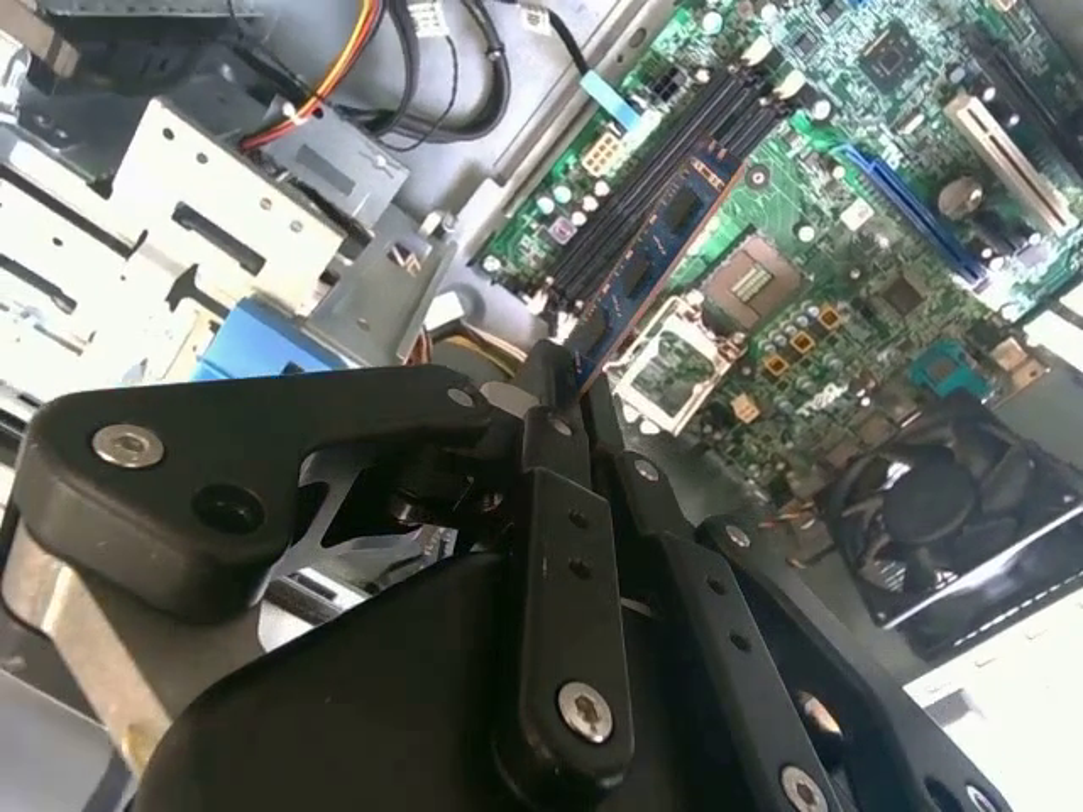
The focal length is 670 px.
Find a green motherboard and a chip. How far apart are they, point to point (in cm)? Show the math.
Green motherboard: at (874, 329), depth ≈ 36.1 cm
Chip: at (892, 58), depth ≈ 29.4 cm
Difference in the image plane ≈ 11.6 cm
Depth difference = 36.1 - 29.4 = 6.7 cm
Straight-line distance = √(difference in the image plane² + depth difference²) = √(11.6² + 6.7²) = 13.4 cm
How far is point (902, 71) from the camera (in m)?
0.30
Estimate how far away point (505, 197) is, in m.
0.34
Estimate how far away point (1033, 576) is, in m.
0.26
